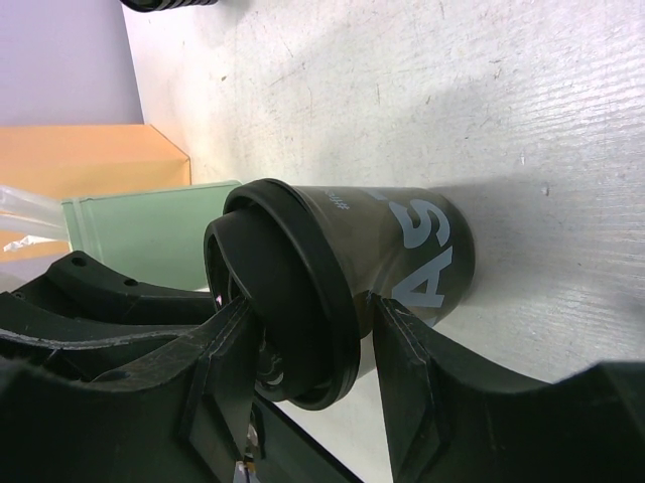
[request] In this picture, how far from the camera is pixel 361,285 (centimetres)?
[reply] About 13.1 centimetres
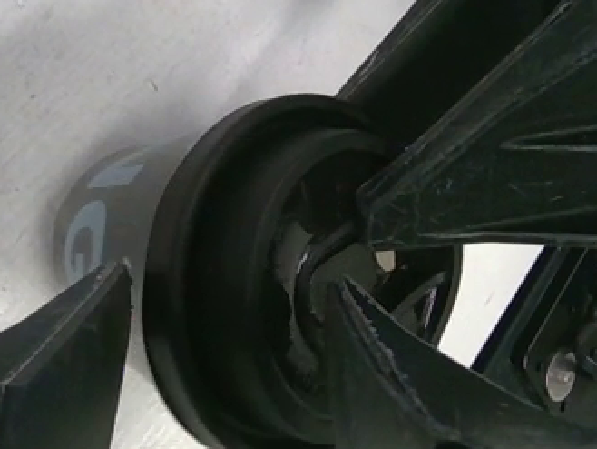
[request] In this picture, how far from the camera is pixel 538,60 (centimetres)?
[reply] About 14.5 centimetres
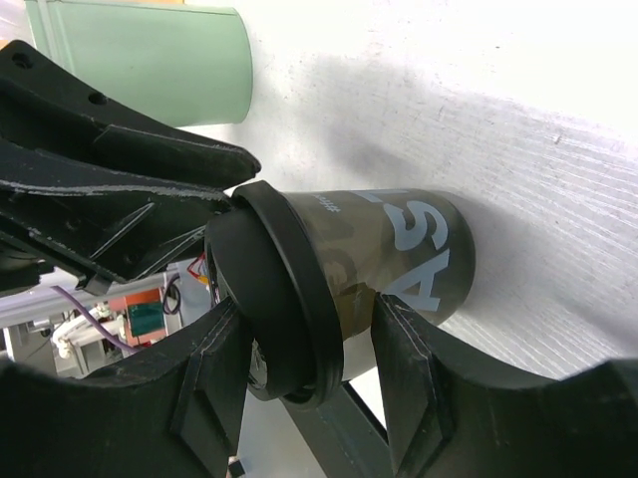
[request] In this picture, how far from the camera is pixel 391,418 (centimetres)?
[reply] About 11.9 centimetres
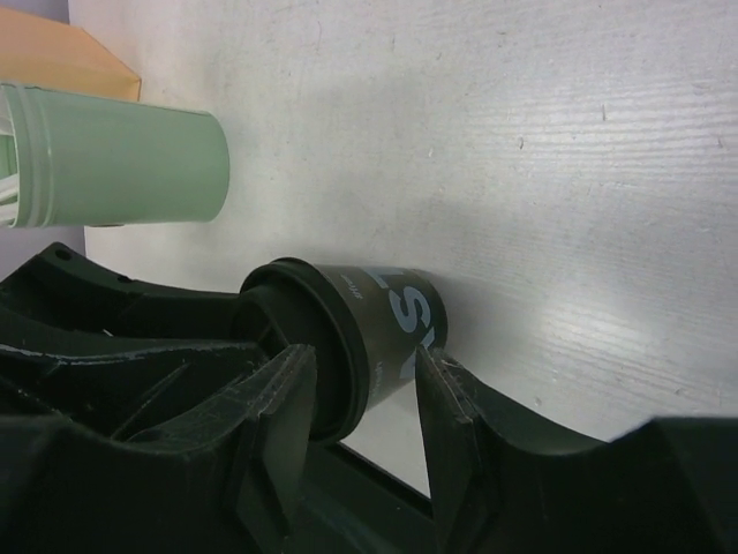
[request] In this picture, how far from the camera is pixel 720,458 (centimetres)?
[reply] About 3.1 centimetres
